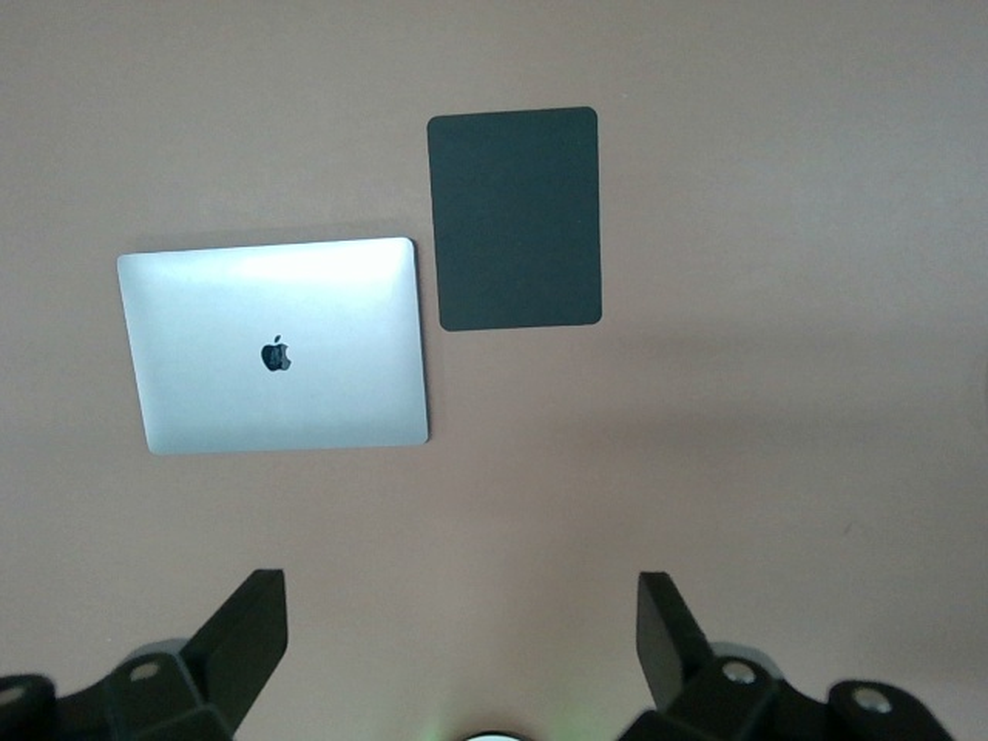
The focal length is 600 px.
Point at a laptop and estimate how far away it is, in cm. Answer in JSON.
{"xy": [280, 346], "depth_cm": 61.4}
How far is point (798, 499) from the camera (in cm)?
63.7
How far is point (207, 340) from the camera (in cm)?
61.5
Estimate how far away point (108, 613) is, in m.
0.686
